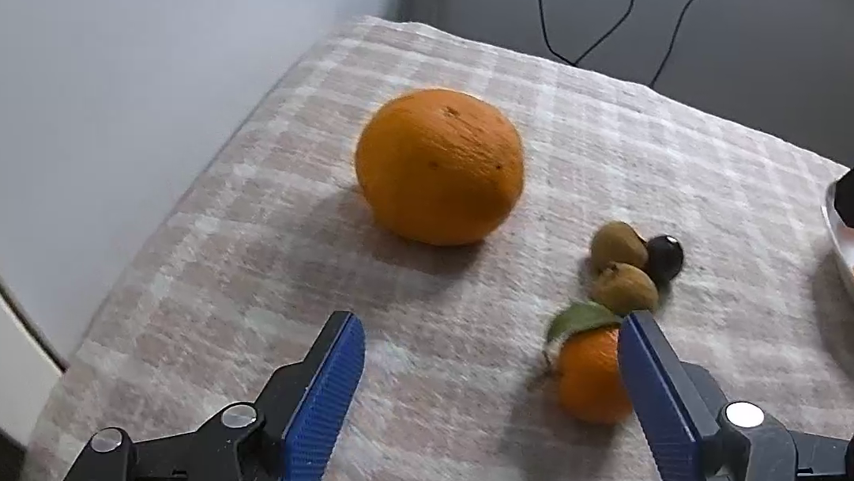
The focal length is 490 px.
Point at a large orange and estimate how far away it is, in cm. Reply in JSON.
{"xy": [437, 157], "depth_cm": 18.5}
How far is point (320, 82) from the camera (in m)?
0.29
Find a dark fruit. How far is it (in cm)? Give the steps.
Location: (665, 258)
Edge pixels: (663, 285), (666, 235)
Size in pixels = sqrt((666 - 663)^2 + (285 - 235)^2) = 50 px
Actual size: about 2.4 cm
Depth = focal length * actual size / size in pixels = 490 * 2.4 / 50 = 23.5 cm
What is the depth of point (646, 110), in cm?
36.0
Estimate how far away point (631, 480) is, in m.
0.15
